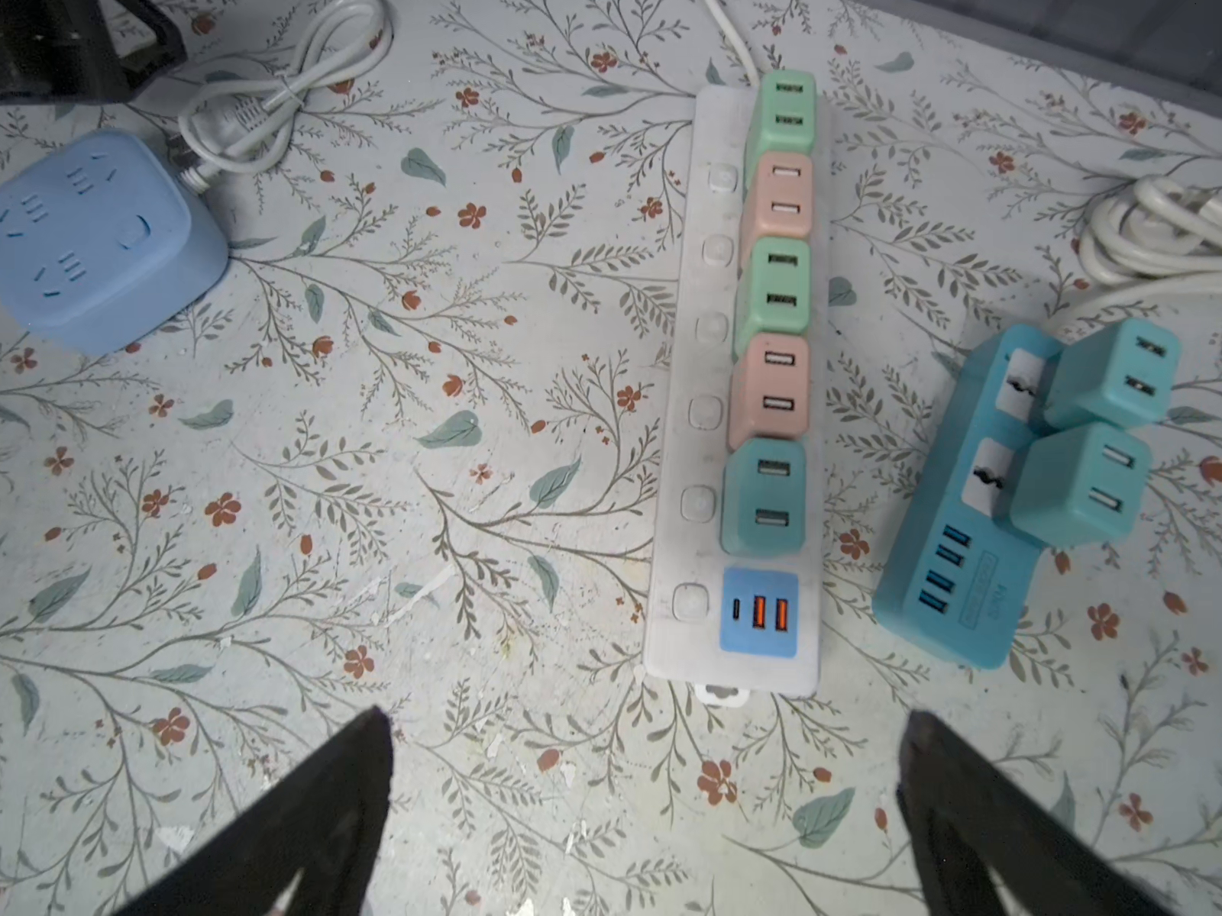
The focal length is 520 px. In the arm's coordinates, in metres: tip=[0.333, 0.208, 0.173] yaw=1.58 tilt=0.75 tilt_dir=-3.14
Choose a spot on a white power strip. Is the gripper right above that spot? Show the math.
White power strip: at (683, 653)
Spot straight below the gripper: (639, 662)
Error right in the picture: about 0.019 m
Error up in the picture: about 0.004 m
Picture right, in the arm's axes = (cos(yaw), sin(yaw)) = (cos(1.58), sin(1.58)) = (-0.009, 1.000)
Picture up, in the arm's axes = (-sin(yaw), cos(yaw)) = (-1.000, -0.009)
Move = error right * picture right + error up * picture up = 0.019 * (-0.009, 1.000) + 0.004 * (-1.000, -0.009) = (-0.004, 0.019) m
New position = tip + move = (0.333, 0.208) + (-0.004, 0.019) = (0.329, 0.227) m
Distance to move = sqrt((-0.004)^2 + 0.019^2) = 0.019 m
Lined up (within 0.02 m)? 0.019 < 0.02, so yes
